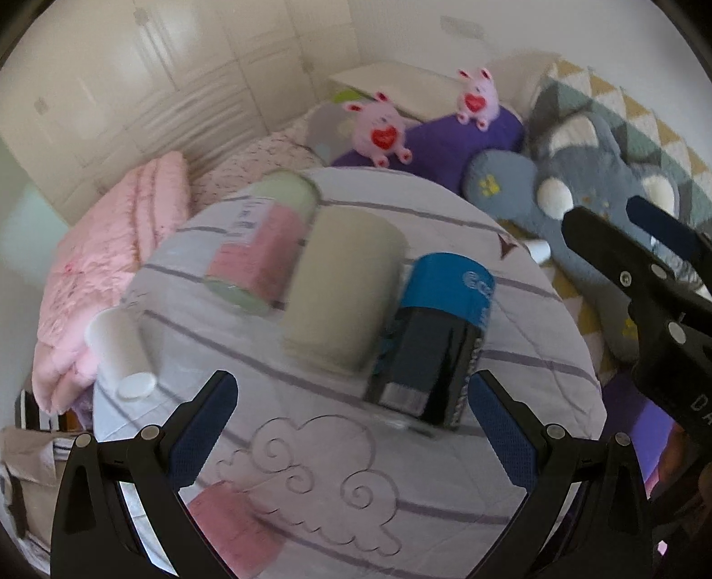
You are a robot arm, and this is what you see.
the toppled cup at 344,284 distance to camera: 0.179 meters
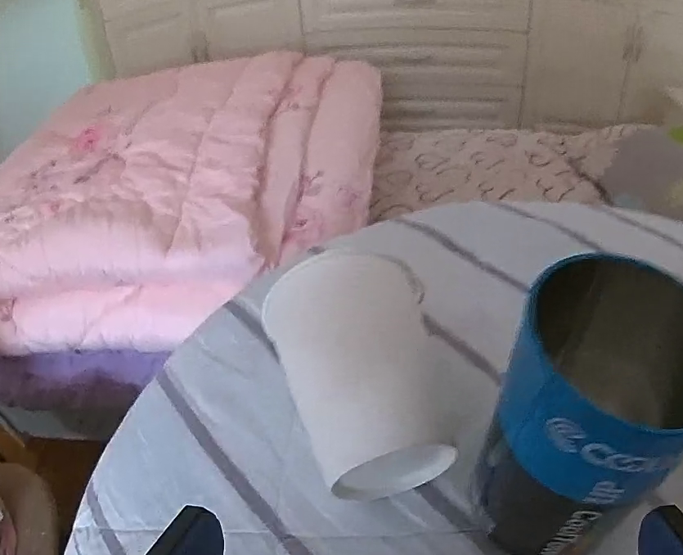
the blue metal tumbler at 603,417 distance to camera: 0.100 meters
